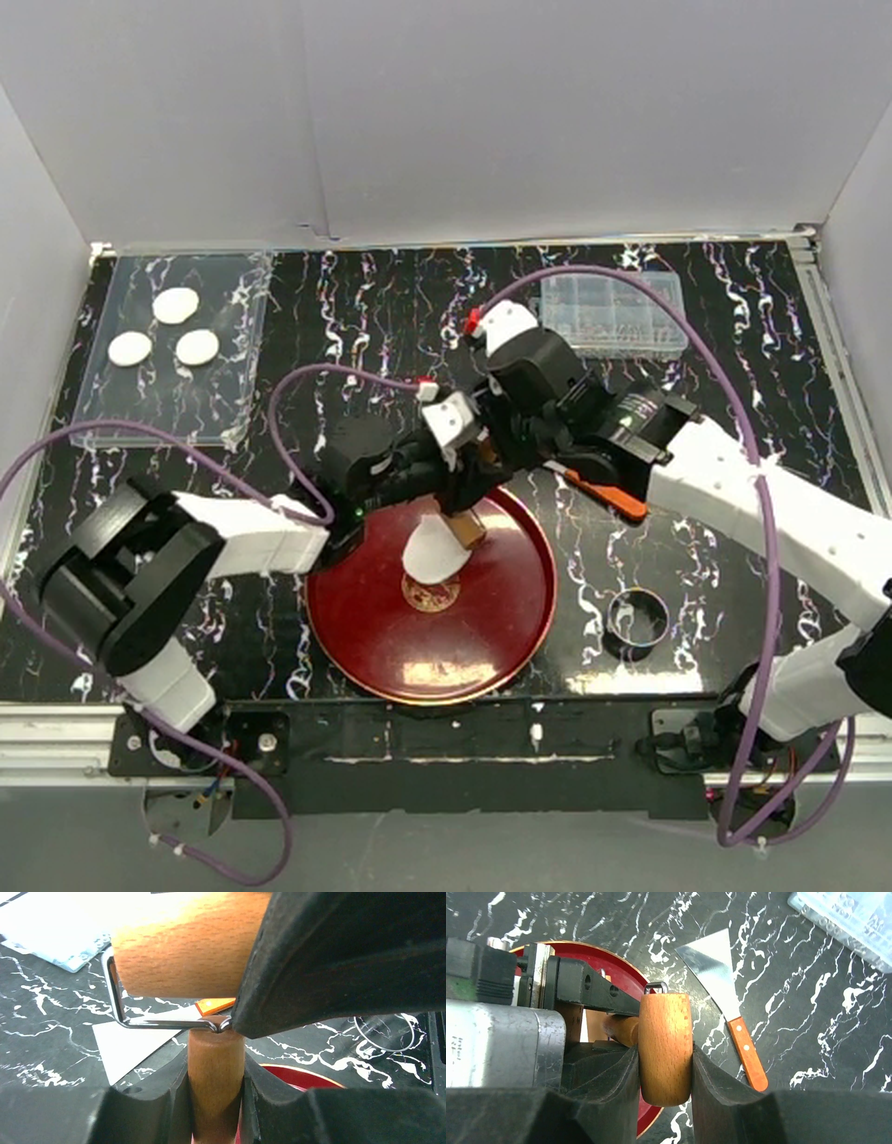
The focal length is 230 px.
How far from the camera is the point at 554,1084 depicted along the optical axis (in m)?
0.07

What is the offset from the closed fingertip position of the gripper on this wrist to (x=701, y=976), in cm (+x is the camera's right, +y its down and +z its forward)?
(5.5, -8.1, 18.2)

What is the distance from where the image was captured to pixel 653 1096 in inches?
4.65

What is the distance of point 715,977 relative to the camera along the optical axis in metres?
0.33

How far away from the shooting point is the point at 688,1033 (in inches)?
4.73

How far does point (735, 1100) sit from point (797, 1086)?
1.156ft

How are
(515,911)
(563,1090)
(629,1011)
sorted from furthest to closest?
(515,911)
(629,1011)
(563,1090)

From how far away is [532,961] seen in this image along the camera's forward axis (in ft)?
0.37

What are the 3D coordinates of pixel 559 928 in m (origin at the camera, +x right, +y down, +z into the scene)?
(-0.153, -0.127, 0.313)

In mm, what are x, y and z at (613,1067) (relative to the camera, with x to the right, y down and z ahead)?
(-25, 21, 101)

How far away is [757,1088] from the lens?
33.4 cm

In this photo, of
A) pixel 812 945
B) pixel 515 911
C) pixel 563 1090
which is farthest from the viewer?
pixel 812 945

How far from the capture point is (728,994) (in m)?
0.33

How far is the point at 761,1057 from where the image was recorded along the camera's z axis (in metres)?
0.35

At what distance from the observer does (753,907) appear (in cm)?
33.0

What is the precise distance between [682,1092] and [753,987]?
0.869ft

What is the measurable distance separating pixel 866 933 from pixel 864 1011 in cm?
11.8

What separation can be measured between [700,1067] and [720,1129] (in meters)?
0.04

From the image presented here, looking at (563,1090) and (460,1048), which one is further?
(563,1090)

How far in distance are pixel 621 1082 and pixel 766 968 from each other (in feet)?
1.04

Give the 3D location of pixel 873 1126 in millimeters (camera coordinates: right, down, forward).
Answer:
(28, 15, 31)

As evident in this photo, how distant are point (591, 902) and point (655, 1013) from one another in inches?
10.75

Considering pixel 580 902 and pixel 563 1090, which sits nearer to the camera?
pixel 563 1090

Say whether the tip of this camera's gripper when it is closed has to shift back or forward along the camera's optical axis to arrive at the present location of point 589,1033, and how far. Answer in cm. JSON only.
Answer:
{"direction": "forward", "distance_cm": 16.2}

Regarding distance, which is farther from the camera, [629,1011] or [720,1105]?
[629,1011]

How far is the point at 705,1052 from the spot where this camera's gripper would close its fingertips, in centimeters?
20.3

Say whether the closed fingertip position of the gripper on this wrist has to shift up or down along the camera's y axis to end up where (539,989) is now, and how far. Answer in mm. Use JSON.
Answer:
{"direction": "up", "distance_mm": 33}
